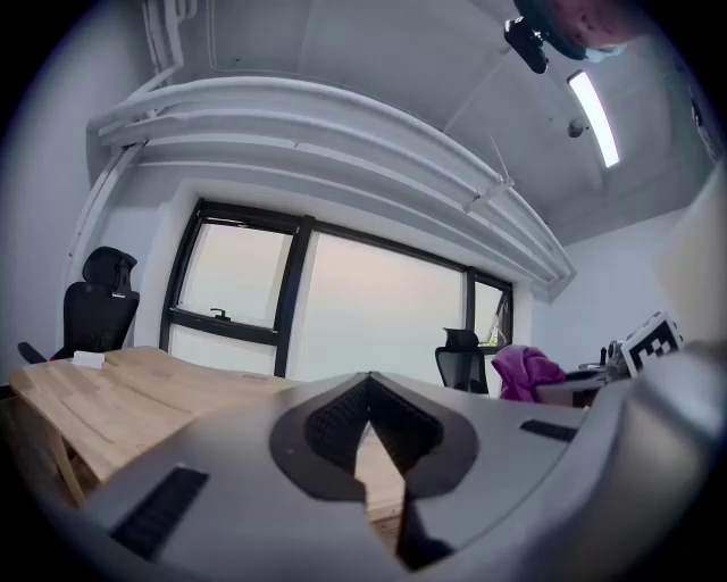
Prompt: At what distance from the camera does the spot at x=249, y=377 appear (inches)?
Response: 25.5 inches

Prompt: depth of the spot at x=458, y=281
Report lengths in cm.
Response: 163.7 centimetres

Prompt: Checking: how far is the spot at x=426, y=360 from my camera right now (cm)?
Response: 140.2 centimetres

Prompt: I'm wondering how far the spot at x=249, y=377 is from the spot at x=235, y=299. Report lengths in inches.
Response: 24.1 inches

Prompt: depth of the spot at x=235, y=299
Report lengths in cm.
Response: 101.5 centimetres

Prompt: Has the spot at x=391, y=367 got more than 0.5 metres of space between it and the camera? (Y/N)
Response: Y

